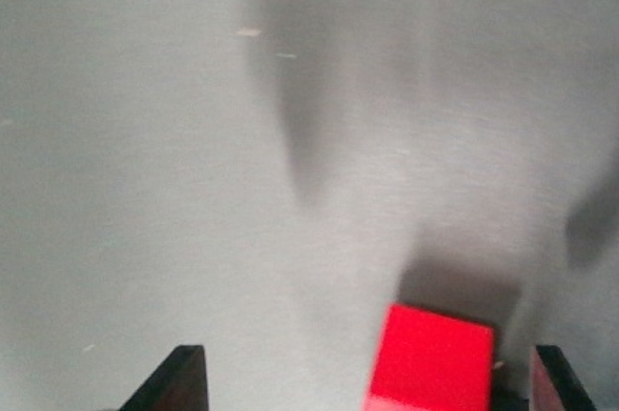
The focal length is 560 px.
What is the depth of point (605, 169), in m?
0.152
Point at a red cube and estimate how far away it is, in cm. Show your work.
Position in the image: (426, 398)
Edges: (369, 378), (488, 408)
Span in the image = sqrt((488 - 369)^2 + (408 - 378)^2) = 123 px
Actual span ≈ 3.4 cm
Distance = focal length * actual span / span in the image = 560 * 3.4 / 123 = 15.5 cm
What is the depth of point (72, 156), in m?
0.193
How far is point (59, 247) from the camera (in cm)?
21.7
